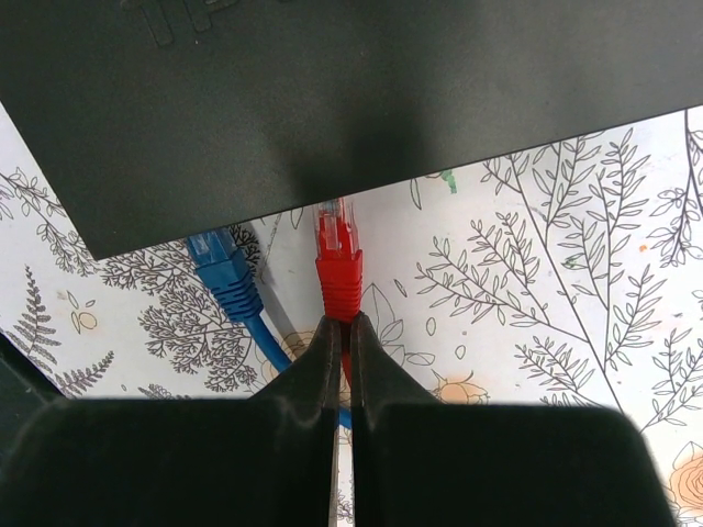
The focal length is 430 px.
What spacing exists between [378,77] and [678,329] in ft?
0.435

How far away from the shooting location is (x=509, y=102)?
3.75 inches

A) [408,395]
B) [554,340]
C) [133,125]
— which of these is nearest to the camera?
[408,395]

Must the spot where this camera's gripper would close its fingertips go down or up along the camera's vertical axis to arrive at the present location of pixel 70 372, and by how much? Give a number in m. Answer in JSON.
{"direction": "down", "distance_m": 0.024}

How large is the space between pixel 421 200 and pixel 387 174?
0.031 meters

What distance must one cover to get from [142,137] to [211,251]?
0.037 metres

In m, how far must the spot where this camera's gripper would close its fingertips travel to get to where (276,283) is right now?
0.028

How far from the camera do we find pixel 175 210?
0.374 feet

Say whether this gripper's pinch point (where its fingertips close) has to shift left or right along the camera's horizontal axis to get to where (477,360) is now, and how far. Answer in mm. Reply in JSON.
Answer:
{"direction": "right", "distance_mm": 47}

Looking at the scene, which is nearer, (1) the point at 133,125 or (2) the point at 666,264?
(1) the point at 133,125

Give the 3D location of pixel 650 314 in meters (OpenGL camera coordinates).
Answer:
(0.100, -0.016, -0.143)

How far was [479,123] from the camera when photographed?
0.320 ft

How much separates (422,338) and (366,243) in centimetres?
4.2

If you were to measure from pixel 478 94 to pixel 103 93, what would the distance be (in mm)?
88

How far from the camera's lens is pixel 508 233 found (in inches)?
5.32

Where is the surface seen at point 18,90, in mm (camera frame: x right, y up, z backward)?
(-81, 43, -103)

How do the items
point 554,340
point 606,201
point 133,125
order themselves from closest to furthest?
point 133,125 → point 606,201 → point 554,340

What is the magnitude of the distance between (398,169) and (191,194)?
5.3cm

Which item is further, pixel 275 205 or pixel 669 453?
pixel 669 453

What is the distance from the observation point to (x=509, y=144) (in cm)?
9.9

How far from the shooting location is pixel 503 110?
0.096 meters

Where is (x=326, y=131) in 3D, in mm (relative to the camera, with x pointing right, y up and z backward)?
(-6, 32, -101)

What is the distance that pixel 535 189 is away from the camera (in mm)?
128

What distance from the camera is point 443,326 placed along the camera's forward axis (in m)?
0.152

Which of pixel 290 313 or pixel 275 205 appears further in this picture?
pixel 290 313

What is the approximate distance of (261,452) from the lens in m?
0.033

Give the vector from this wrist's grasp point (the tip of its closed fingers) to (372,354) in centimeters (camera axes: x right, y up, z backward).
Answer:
(0.6, -0.2, 4.5)
